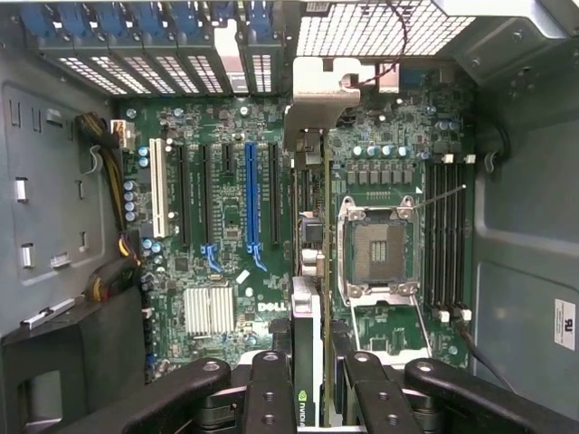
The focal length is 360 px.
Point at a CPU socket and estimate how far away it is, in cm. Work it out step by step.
Pixel: (378, 237)
Edge pixels: (378, 207), (378, 301)
Size in the image = 301 − 207 = 94 px
Physical size ≈ 8.6 cm
Distance = focal length × physical size / size in the image = 360 × 8.6 / 94 = 32.9 cm
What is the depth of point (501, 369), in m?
0.298
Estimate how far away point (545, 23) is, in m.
0.190
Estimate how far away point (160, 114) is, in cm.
31.6
